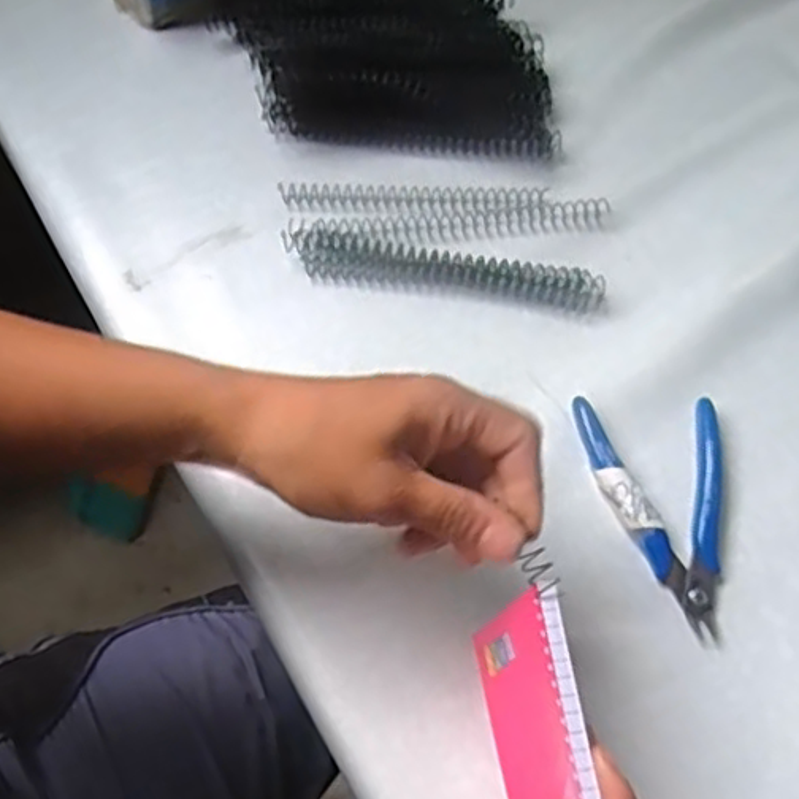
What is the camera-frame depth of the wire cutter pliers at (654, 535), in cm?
42.8
